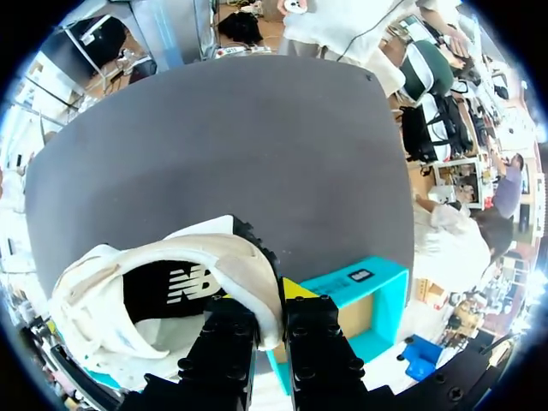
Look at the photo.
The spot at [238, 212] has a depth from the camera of 393 mm.
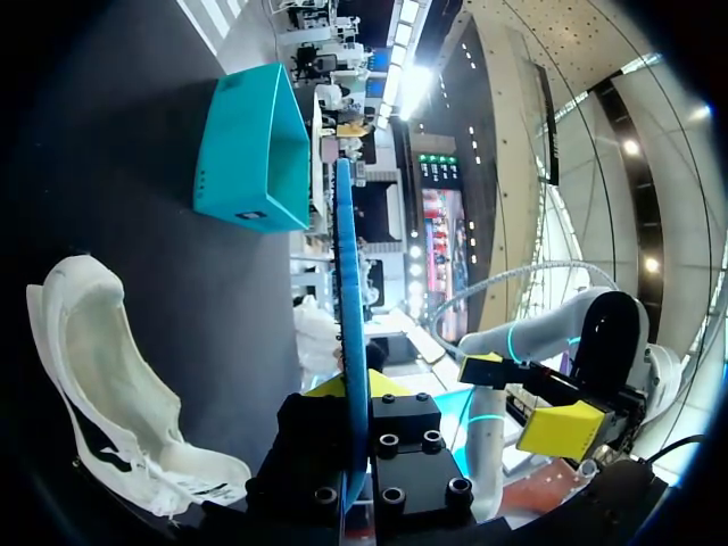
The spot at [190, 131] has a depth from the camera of 265 mm.
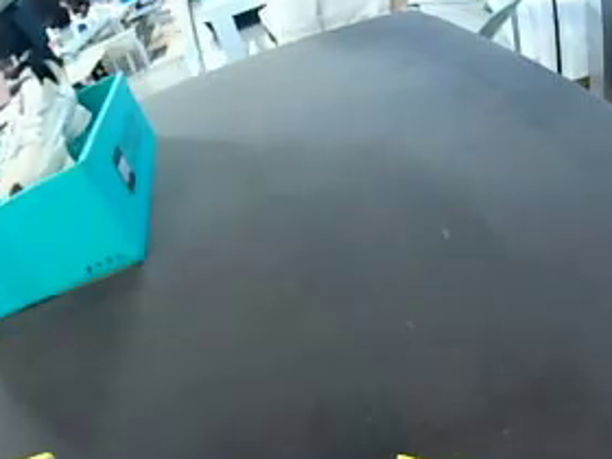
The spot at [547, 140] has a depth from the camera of 490 mm.
